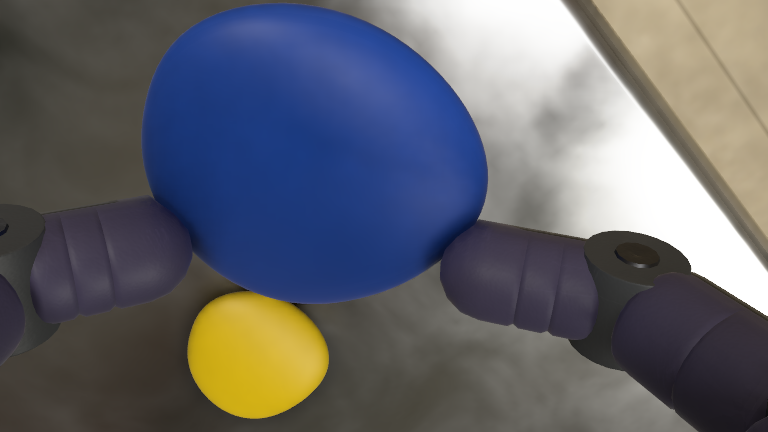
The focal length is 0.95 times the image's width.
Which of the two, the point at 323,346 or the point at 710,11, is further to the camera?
the point at 710,11

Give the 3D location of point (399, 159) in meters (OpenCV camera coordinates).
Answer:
(0.002, -0.008, 0.106)

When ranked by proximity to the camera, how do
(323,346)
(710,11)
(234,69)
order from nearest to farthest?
1. (234,69)
2. (323,346)
3. (710,11)

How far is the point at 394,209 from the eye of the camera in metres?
0.111

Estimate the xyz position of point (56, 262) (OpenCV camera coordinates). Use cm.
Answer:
(-4.8, 0.7, 10.7)

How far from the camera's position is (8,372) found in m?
0.295

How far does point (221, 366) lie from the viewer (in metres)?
0.281

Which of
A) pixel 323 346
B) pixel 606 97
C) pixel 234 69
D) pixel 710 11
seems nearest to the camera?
pixel 234 69

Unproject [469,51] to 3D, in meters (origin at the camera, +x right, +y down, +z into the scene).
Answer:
(0.028, -0.054, 0.240)

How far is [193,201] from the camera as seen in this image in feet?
0.377

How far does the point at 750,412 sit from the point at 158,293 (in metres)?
0.086

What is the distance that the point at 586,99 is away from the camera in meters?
0.250

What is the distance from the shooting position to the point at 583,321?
4.36 inches

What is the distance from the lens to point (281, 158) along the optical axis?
0.105 meters

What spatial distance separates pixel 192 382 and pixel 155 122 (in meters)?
0.216

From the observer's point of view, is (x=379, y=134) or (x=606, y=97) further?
(x=606, y=97)

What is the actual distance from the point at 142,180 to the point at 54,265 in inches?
6.16

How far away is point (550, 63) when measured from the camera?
244 millimetres

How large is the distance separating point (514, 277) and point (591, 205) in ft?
0.555

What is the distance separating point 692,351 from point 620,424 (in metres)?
0.248

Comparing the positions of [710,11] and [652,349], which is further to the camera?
[710,11]

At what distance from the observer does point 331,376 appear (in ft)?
0.997
